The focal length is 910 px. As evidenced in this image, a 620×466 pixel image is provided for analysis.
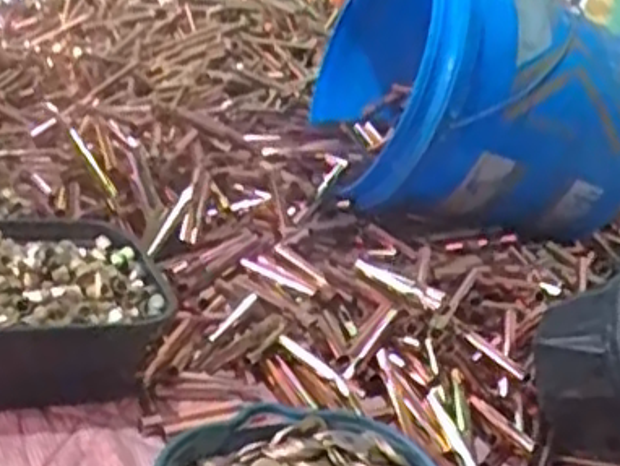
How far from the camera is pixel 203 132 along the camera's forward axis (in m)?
0.973

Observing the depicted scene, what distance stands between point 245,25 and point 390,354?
0.702 metres

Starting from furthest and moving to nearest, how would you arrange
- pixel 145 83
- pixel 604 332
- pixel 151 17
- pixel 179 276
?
pixel 151 17 > pixel 145 83 > pixel 179 276 > pixel 604 332

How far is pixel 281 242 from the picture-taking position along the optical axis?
2.736 feet

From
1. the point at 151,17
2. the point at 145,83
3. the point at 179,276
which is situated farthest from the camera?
the point at 151,17

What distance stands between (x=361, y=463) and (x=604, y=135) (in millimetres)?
468

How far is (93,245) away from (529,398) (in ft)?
1.232

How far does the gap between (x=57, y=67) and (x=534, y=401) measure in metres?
0.734

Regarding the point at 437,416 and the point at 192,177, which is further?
the point at 192,177

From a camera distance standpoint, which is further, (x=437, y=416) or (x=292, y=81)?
(x=292, y=81)

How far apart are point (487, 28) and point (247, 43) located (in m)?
0.533

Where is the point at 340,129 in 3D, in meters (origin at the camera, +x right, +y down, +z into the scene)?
(0.033, -0.114, 1.003)

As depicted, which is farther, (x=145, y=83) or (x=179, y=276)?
(x=145, y=83)

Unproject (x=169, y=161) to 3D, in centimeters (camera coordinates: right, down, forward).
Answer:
(-14.3, -7.3, 92.5)

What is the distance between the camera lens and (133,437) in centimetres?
63.5

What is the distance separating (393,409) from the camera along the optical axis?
72.7cm

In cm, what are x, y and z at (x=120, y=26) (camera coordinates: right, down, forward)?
(-26.7, -29.1, 127.9)

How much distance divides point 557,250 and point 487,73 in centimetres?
21.2

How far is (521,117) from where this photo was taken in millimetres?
850

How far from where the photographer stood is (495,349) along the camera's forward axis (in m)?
0.769

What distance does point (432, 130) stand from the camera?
821mm

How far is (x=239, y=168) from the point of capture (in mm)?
957

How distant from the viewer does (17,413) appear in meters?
0.623
